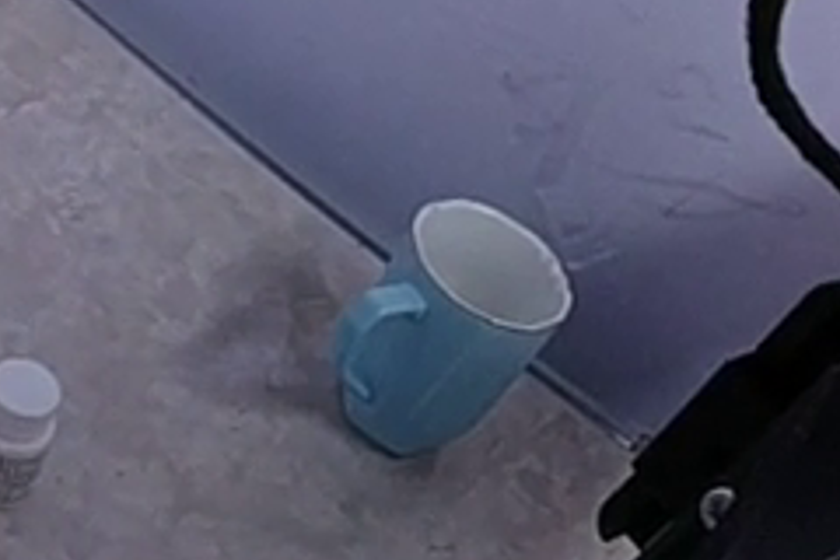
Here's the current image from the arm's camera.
If the picture were rotated 90 degrees to the right, would the pale blue mug located at 442,348 sit above or below the white bottle located at 15,411?
below
If I poke the right side of the white bottle located at 15,411, as seen in the image, does it move closer to the pale blue mug located at 442,348?
no
